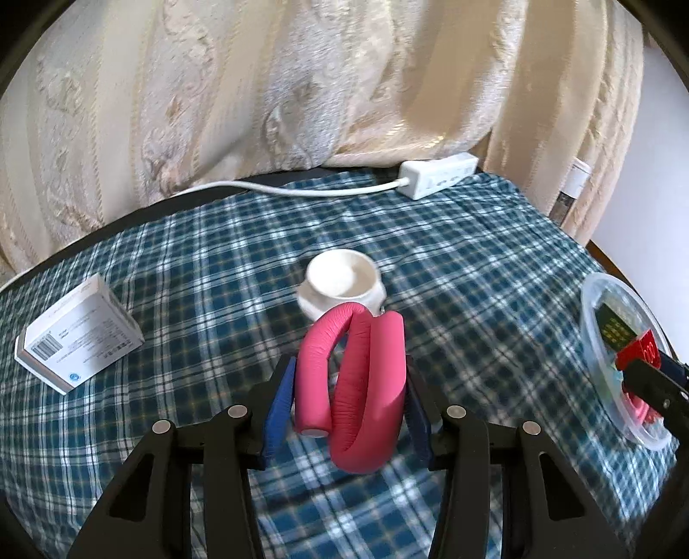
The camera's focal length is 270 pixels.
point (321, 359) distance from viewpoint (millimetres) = 114
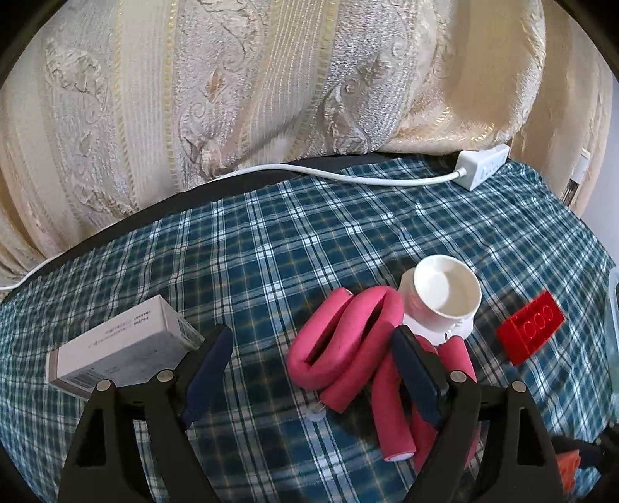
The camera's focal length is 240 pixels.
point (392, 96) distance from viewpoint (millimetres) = 182
